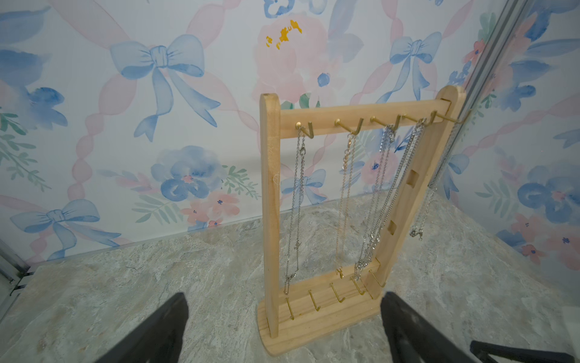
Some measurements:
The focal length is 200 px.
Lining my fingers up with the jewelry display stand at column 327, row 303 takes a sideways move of 80 millimetres to the right.
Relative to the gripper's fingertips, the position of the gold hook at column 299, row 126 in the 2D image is higher.
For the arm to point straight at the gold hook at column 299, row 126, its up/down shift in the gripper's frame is 50 millimetres up.
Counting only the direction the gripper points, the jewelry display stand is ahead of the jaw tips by 190 millimetres.
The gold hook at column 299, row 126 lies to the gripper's right.
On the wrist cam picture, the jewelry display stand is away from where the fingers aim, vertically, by 280 millimetres down.
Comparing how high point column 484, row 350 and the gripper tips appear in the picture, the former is lower.
